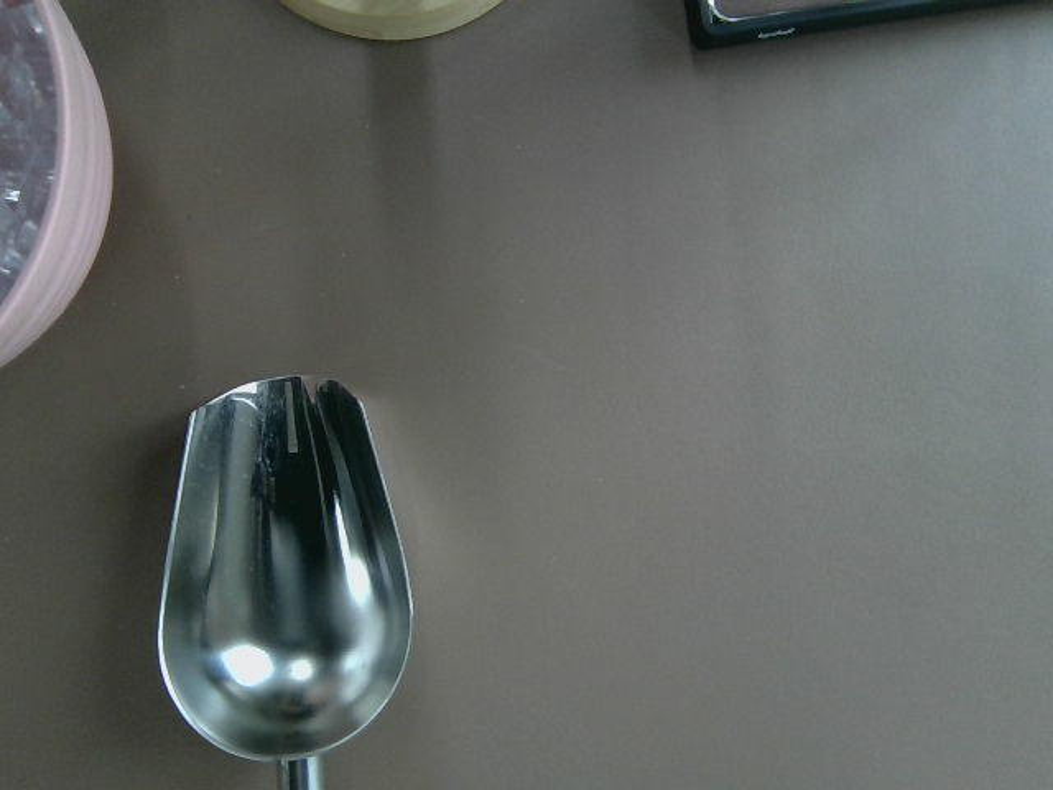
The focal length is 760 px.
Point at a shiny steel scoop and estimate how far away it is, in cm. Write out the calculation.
Position in the image: (287, 608)
Edge pixels: (271, 759), (309, 379)
Size in pixels = √((309 - 271)² + (759 - 379)²) = 382 px
True size ≈ 15.0 cm
Distance = focal length · true size / size in pixels = 760 · 15.0 / 382 = 29.8 cm
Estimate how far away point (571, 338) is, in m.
0.34
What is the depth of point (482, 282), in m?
0.33
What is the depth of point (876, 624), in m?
0.34
